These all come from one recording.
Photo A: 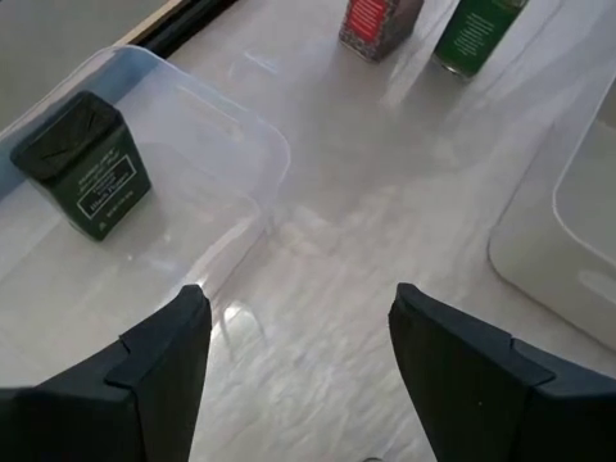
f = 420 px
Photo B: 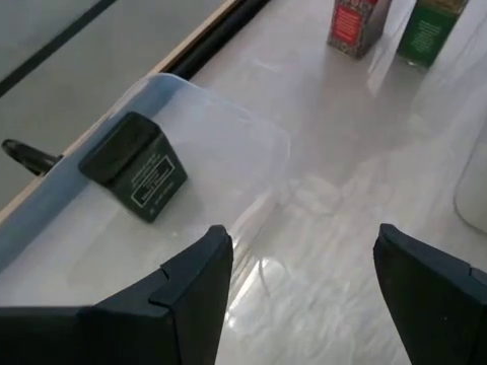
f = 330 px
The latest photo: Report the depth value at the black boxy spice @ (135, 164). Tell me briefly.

In camera coordinates, the black boxy spice @ (135, 164) has a depth of 23.4 centimetres.

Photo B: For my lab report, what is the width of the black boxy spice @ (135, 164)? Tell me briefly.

The physical width of the black boxy spice @ (135, 164) comes out to 5.6 centimetres.

